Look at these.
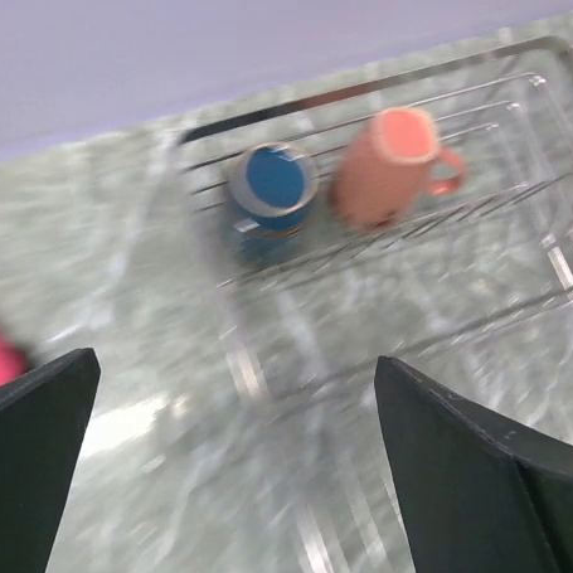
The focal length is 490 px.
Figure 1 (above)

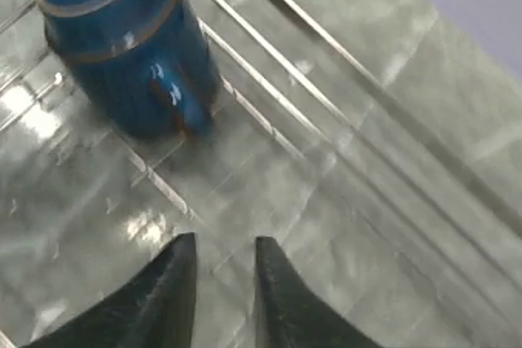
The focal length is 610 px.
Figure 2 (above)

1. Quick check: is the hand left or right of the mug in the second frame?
Right.
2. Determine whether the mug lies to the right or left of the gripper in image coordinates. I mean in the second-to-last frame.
Right.
